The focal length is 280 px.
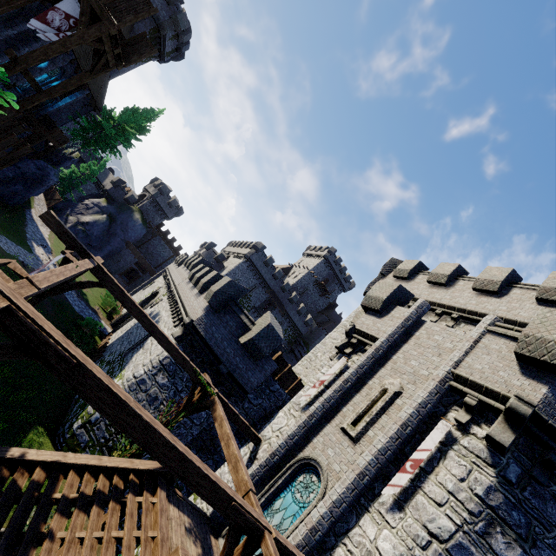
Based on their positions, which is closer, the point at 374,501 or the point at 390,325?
the point at 374,501

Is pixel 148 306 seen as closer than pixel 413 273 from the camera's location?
No

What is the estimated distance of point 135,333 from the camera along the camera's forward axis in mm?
22094

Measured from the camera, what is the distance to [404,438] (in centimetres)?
852

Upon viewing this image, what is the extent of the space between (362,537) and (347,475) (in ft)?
4.48

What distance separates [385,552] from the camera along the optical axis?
22.8 ft

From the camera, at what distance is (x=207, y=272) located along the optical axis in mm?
21859

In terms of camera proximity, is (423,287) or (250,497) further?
(423,287)

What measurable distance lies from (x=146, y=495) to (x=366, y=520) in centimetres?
620

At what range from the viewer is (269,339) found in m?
14.3

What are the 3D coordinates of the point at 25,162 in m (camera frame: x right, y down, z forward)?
(-24.70, -11.26, 27.20)

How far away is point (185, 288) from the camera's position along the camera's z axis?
23.2 meters

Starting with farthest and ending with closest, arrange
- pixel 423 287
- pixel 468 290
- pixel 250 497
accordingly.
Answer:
pixel 423 287, pixel 468 290, pixel 250 497

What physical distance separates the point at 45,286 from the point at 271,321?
35.6 feet

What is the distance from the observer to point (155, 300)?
28.7 m

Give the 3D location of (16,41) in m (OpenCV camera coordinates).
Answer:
(-18.17, -16.42, 19.28)

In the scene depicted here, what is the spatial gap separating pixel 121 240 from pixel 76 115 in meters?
20.7

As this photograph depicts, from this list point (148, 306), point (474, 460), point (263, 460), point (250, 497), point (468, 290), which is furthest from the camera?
point (148, 306)

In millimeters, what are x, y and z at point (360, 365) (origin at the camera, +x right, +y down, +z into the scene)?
(3458, 3639, 11586)

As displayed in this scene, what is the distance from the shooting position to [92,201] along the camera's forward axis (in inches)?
1821

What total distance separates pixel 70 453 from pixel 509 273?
68.2ft

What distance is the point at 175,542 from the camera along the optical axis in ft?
24.4

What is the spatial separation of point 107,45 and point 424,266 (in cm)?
2342
